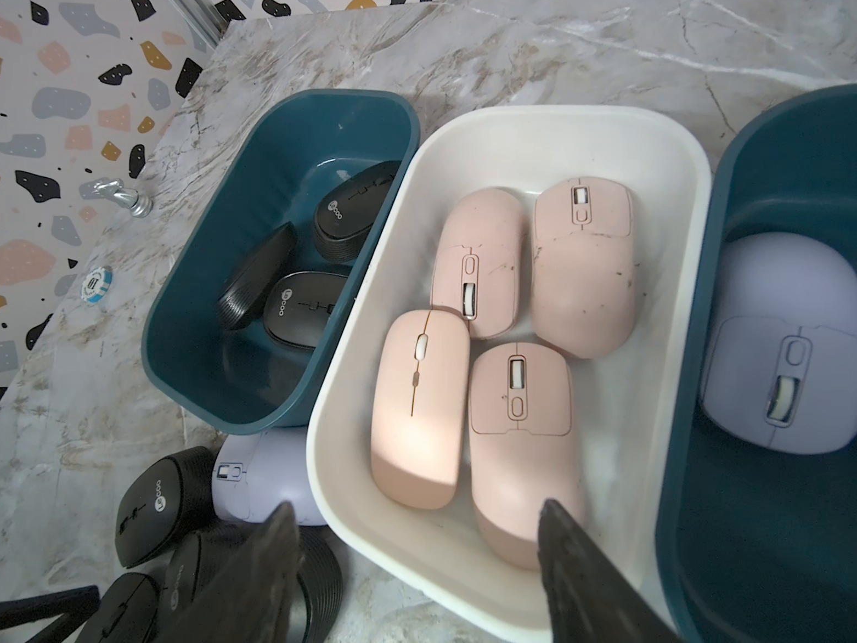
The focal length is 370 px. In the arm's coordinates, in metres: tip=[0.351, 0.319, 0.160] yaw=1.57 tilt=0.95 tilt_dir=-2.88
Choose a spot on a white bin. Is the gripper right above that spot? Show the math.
White bin: at (516, 147)
Spot straight below the gripper: (494, 512)
Offset right in the image ≈ 0.035 m
Offset up in the image ≈ 0.203 m
Image right, in the arm's axes = (cos(yaw), sin(yaw)) = (cos(1.57), sin(1.57)) = (0.001, 1.000)
Image up, in the arm's axes = (-sin(yaw), cos(yaw)) = (-1.000, 0.001)
Move = offset right × image right + offset up × image up = 0.035 × (0.001, 1.000) + 0.203 × (-1.000, 0.001) = (-0.203, 0.035) m
Goal = tip + move = (0.351, 0.319) + (-0.203, 0.035) = (0.148, 0.354) m
Length of the move = √((-0.203)² + 0.035²) = 0.206 m
Lined up (within 0.02 m)? 0.206 ≥ 0.02, so no
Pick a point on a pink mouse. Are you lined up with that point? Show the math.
Pink mouse: at (520, 406)
Spot straight below the gripper: (494, 512)
Offset right in the image ≈ 0.019 m
Offset up in the image ≈ 0.046 m
Image right, in the arm's axes = (cos(yaw), sin(yaw)) = (cos(1.57), sin(1.57)) = (0.001, 1.000)
Image up, in the arm's axes = (-sin(yaw), cos(yaw)) = (-1.000, 0.001)
Move = offset right × image right + offset up × image up = 0.019 × (0.001, 1.000) + 0.046 × (-1.000, 0.001) = (-0.046, 0.019) m
Goal = tip + move = (0.351, 0.319) + (-0.046, 0.019) = (0.305, 0.338) m
Length of the move = √((-0.046)² + 0.019²) = 0.050 m
Lined up (within 0.02 m)? 0.050 ≥ 0.02, so no
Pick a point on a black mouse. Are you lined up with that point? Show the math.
Black mouse: at (348, 209)
Spot straight below the gripper: (494, 512)
Offset right in the image ≈ -0.096 m
Offset up in the image ≈ 0.196 m
Image right, in the arm's axes = (cos(yaw), sin(yaw)) = (cos(1.57), sin(1.57)) = (0.001, 1.000)
Image up, in the arm's axes = (-sin(yaw), cos(yaw)) = (-1.000, 0.001)
Move = offset right × image right + offset up × image up = -0.096 × (0.001, 1.000) + 0.196 × (-1.000, 0.001) = (-0.196, -0.096) m
Goal = tip + move = (0.351, 0.319) + (-0.196, -0.096) = (0.155, 0.223) m
Length of the move = √((-0.196)² + (-0.096)²) = 0.218 m
Lined up (within 0.02 m)? 0.218 ≥ 0.02, so no
